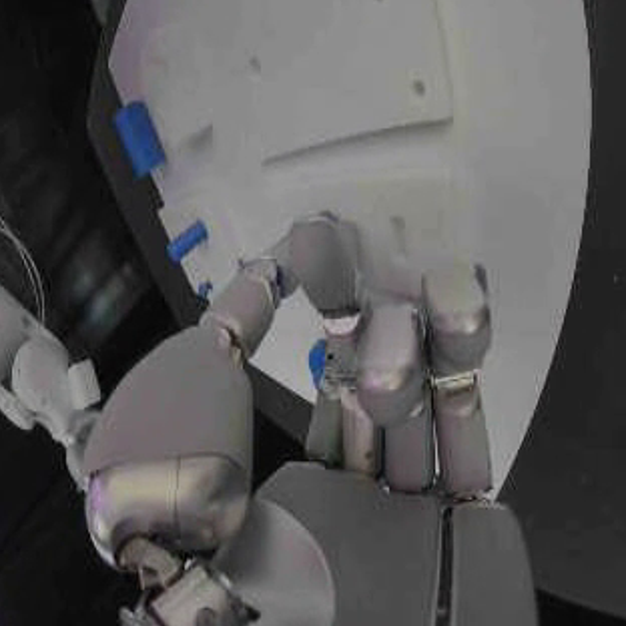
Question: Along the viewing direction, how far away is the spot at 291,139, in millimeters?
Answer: 121 millimeters.

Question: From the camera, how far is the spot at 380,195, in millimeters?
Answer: 112 millimeters.

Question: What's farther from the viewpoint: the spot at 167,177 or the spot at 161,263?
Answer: The spot at 161,263.

